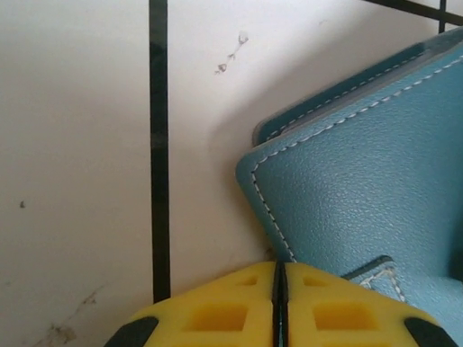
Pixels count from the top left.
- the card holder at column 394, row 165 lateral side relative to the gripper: Right.
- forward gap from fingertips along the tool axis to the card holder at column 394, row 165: 0.7 centimeters.
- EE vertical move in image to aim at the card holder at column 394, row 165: Up.
